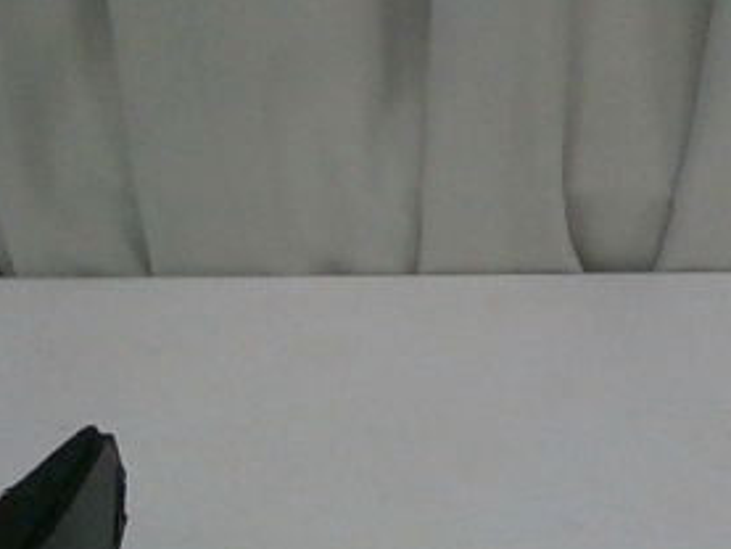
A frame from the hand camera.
Need depth of the surface at (610,146) from the camera. Report lengths in inches. Just the number.

20.5

Distance from the surface at (428,170) to the surface at (410,64) (inches)? Just the number.

2.2

distance from camera to the surface at (48,426) (inches)? Just the number.

19.7

I want to know how far the surface at (410,64) is from the camera. Report lengths in inches. Just the number.

19.6

